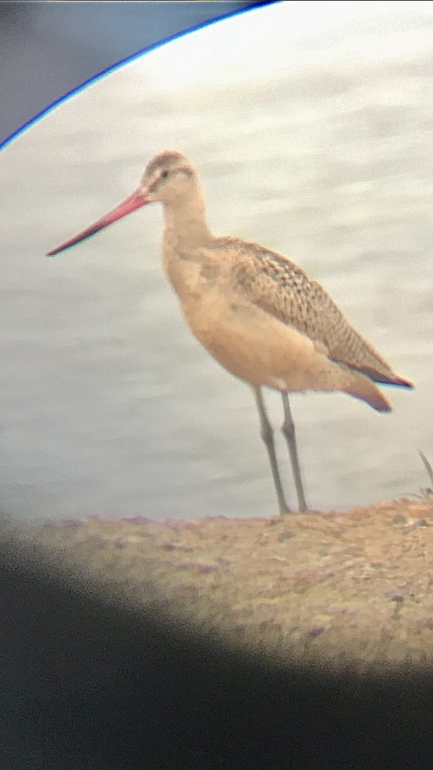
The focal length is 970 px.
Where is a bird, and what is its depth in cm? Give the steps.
Pixel: (253, 310)
Edge pixels: (142, 178), (376, 409)
Size in the image = √((376 − 142)² + (409 − 178)²) = 329 px
Actual size ≈ 30.0 cm
Depth = focal length × actual size ÷ size in the image = 970 × 30.0 ÷ 329 = 88.4 cm
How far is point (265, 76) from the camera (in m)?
0.889
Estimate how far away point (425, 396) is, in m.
0.879
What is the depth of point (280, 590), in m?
0.868
